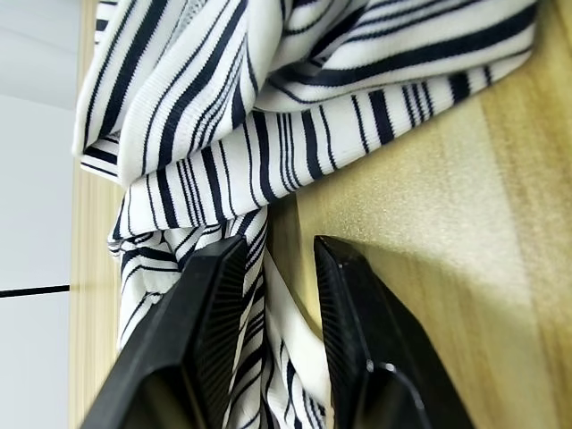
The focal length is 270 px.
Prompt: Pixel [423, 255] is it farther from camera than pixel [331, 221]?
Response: No.

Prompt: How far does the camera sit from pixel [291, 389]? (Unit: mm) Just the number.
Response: 109

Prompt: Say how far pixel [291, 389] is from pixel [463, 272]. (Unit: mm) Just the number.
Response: 79

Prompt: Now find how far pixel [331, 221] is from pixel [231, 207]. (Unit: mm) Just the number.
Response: 39

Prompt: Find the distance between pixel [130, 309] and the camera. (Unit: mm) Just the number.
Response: 118

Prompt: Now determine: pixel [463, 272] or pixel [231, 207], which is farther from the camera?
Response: pixel [231, 207]

